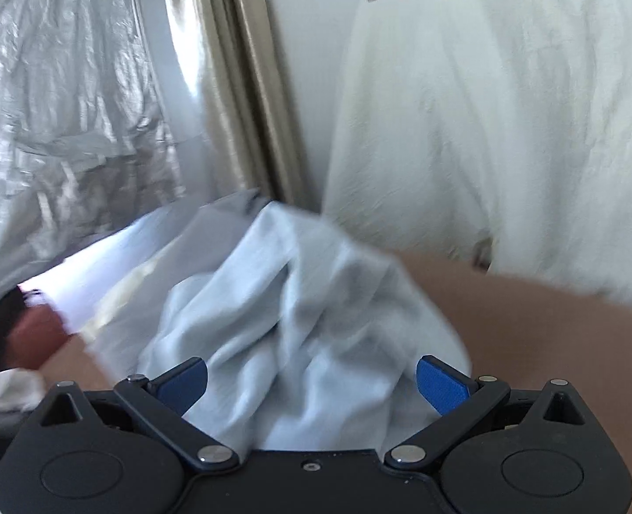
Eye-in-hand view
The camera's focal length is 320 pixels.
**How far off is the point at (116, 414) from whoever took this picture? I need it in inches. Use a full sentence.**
The distance between the lens and the point at (116, 414) is 2.9 inches.

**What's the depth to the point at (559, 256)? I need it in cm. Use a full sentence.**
Measured from the camera, the point at (559, 256) is 46.7 centimetres away.

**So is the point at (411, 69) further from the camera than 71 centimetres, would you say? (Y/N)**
N

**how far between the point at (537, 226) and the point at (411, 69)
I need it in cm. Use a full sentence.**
The direct distance between the point at (537, 226) and the point at (411, 69) works out to 34.8 centimetres.

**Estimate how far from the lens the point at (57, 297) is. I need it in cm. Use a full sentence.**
The point at (57, 297) lies at roughly 64.4 centimetres from the camera.

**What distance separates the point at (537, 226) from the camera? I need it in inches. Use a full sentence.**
The distance from the camera to the point at (537, 226) is 17.7 inches.

